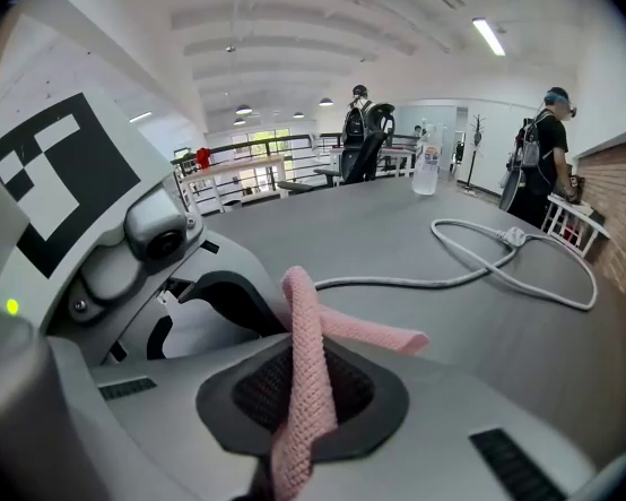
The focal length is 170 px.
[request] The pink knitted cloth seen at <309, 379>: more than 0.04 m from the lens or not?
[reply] yep
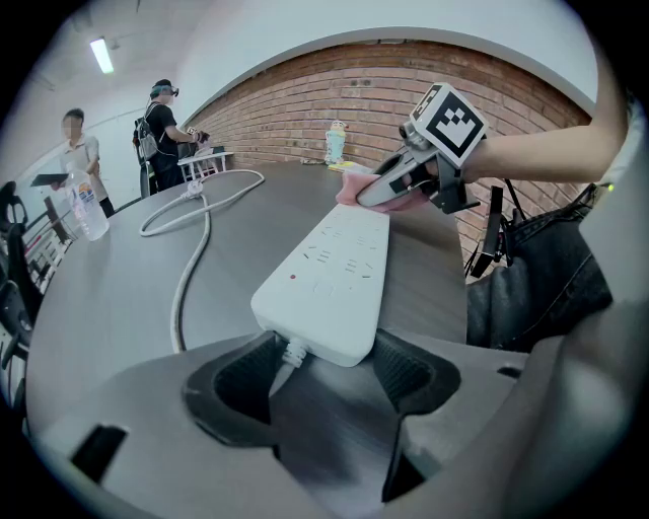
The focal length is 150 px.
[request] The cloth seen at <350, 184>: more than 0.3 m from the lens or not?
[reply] nope
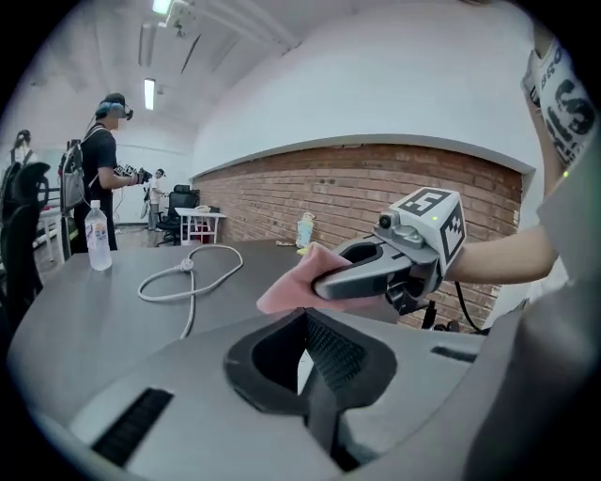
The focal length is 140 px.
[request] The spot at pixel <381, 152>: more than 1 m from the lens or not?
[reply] nope
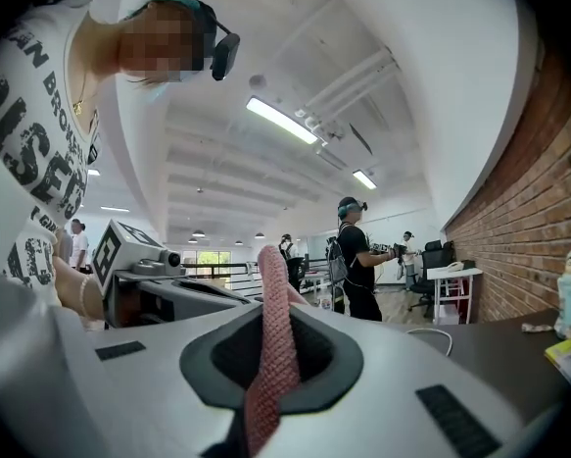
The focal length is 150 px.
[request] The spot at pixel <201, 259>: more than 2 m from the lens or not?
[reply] yep
